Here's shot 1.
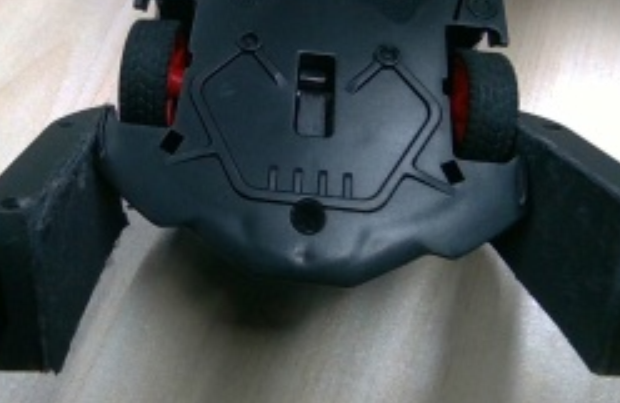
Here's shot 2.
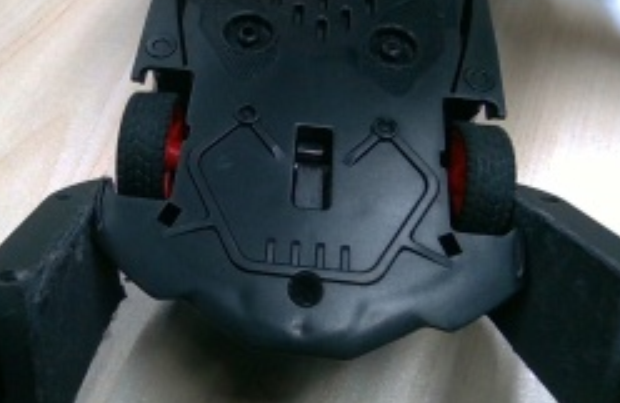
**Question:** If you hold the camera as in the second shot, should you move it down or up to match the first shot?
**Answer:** Down

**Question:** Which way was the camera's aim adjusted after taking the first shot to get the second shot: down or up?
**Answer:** Up

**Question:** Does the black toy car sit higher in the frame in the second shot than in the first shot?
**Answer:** No

